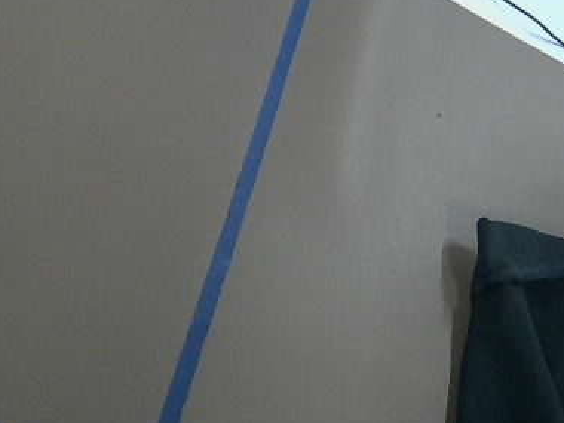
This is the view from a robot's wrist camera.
Pixel [217, 177] is how far from the camera, in centimetres? -> 40.3
the camera and pixel [456, 362] more than 97cm apart? -> No
Nearer to camera: pixel [554, 9], or pixel [288, 63]? -> pixel [288, 63]
Quick one: depth of pixel [269, 171], in centimetres? -> 41.8
I want to know how far pixel [285, 165] is from the camera. [centimetres] -> 42.4
Taking depth into account, what's the distance between pixel [456, 362] and pixel [217, 177], in centimetres? -> 18.4
What's the range from the camera to pixel [177, 117], in centimetres? -> 40.8
